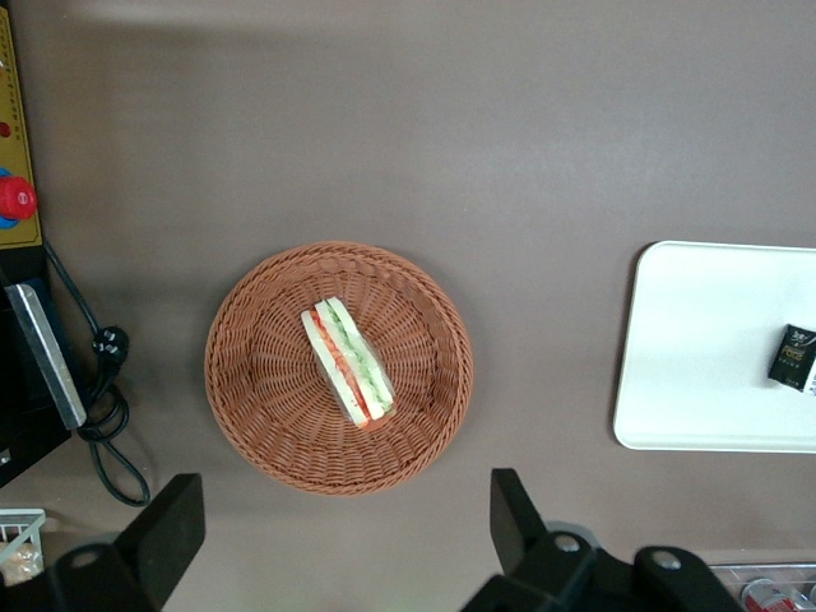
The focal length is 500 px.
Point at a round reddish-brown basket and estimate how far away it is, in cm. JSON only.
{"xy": [268, 408], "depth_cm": 59.1}
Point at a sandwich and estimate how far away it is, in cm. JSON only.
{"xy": [348, 362], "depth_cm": 50.7}
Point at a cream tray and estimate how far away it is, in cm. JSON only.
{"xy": [701, 370], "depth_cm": 62.3}
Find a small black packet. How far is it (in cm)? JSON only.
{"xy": [793, 356], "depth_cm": 60.0}
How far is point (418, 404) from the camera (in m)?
0.596
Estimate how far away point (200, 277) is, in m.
0.566
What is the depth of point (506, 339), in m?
0.601
